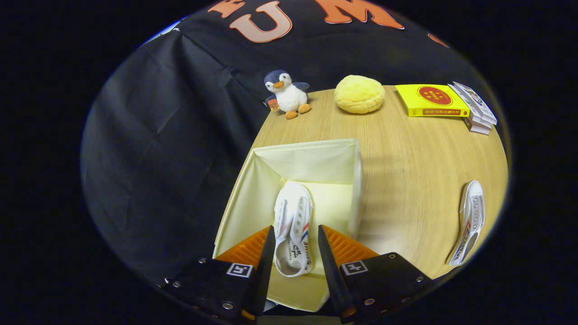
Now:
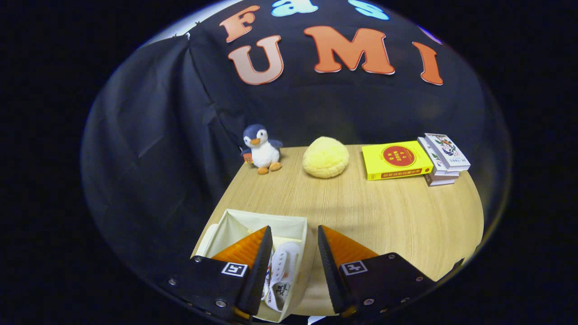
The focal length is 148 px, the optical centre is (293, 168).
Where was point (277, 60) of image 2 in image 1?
[283, 18]
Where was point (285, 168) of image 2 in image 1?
[315, 109]
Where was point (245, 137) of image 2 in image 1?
[267, 82]
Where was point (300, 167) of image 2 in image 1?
[333, 106]
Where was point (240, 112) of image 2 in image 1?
[257, 68]
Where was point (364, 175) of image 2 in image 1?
[404, 111]
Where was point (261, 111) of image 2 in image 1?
[279, 64]
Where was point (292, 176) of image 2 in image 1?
[325, 116]
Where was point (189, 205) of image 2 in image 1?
[219, 170]
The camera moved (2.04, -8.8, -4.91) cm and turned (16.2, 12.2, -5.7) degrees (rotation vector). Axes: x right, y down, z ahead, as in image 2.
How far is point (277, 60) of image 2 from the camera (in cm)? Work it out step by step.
Match in image 1: (283, 18)
Lens distortion: too large to triangulate
Depth ≈ 50.8 cm
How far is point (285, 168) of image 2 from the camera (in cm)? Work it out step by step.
Match in image 1: (315, 109)
Lens distortion: too large to triangulate
Depth ≈ 59.9 cm
